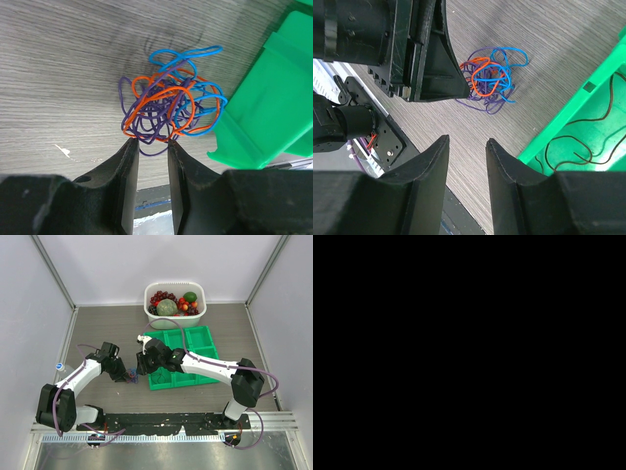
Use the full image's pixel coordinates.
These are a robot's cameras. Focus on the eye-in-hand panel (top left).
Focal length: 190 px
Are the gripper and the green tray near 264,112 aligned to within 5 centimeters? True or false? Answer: False
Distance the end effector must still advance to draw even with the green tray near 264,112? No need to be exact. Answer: 4 centimeters
